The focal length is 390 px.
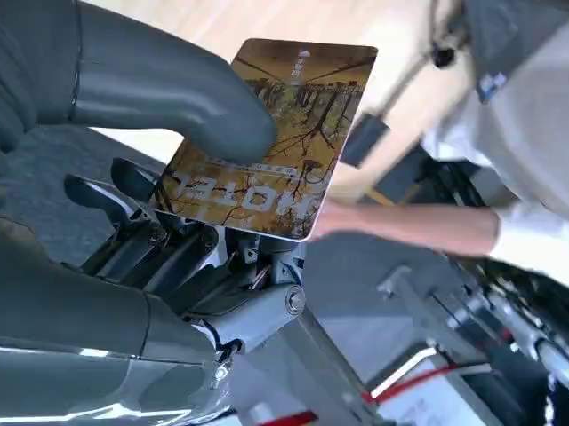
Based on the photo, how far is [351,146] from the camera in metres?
0.530

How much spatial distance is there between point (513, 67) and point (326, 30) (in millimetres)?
434

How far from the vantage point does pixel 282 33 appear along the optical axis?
358 mm

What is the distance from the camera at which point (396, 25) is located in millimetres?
443

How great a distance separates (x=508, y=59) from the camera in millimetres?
622

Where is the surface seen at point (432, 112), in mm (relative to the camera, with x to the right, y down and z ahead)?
(238, -163, 629)

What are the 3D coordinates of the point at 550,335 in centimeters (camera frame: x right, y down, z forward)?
(116.5, 53.6, 170.9)

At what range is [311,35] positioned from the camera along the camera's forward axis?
14.97 inches

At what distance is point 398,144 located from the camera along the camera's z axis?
0.637m

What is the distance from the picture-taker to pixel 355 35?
0.416 meters

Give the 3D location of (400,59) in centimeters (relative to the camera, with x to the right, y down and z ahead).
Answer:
(14.6, -19.4, 49.0)

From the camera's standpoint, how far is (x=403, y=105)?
564 mm

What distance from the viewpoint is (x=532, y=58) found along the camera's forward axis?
2.155 ft
